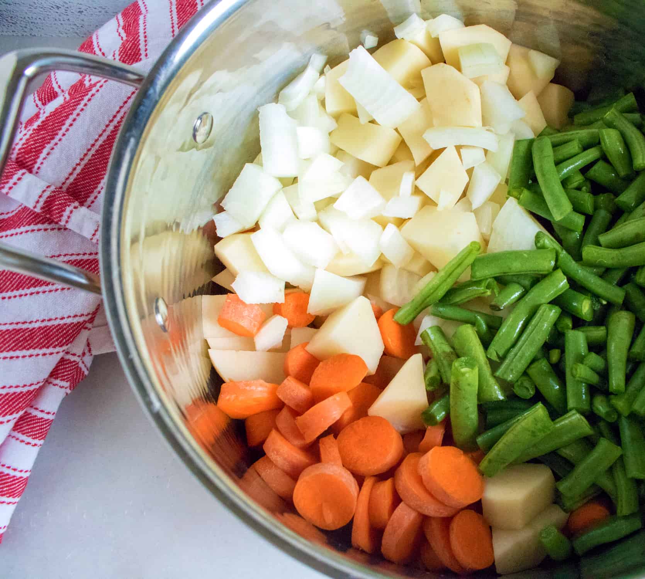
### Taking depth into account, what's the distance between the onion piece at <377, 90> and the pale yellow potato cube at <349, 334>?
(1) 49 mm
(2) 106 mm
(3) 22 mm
(2) 106 mm

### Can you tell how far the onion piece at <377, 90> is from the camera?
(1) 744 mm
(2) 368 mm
(2) 368 mm

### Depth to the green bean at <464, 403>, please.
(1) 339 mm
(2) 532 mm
(1) 339 mm

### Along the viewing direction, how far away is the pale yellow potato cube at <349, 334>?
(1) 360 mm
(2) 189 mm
(1) 360 mm

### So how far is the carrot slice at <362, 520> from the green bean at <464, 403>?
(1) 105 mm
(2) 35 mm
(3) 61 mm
(3) 61 mm

